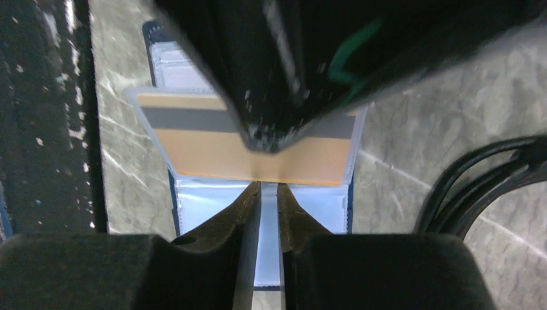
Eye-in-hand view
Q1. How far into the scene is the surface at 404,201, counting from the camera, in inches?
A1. about 6.1in

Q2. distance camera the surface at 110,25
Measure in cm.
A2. about 14.0cm

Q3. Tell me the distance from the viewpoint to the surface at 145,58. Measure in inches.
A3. about 5.7in

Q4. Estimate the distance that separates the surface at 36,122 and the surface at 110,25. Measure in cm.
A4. about 7.5cm

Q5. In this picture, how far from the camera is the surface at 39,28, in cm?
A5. about 14.3cm

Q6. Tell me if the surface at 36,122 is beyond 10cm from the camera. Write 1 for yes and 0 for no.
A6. 1

